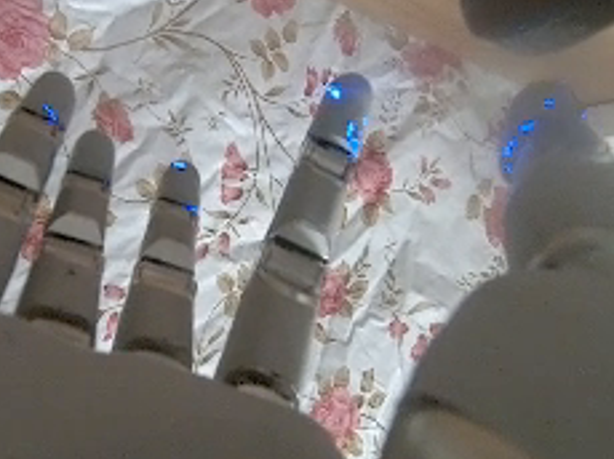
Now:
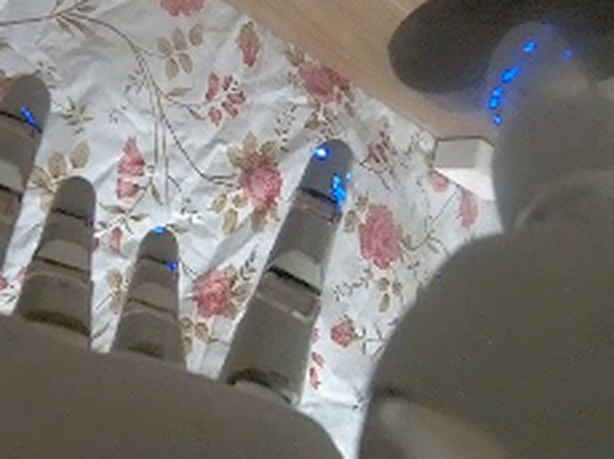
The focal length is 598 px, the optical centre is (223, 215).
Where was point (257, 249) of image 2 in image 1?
[370, 243]
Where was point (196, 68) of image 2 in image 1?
[292, 65]
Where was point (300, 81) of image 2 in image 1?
[405, 64]
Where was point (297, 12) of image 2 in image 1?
out of view
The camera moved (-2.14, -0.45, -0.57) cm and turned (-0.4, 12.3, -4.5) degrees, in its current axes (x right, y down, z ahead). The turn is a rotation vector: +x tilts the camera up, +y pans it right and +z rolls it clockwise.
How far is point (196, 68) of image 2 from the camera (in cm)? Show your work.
Same point in image 1: (292, 65)
Lens distortion: small, but non-square pixels can throw off triangulation
Depth by eye ≈ 61.9 cm
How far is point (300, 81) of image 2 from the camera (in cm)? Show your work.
Same point in image 1: (405, 64)
Lens distortion: small, but non-square pixels can throw off triangulation
Depth by eye ≈ 69.7 cm
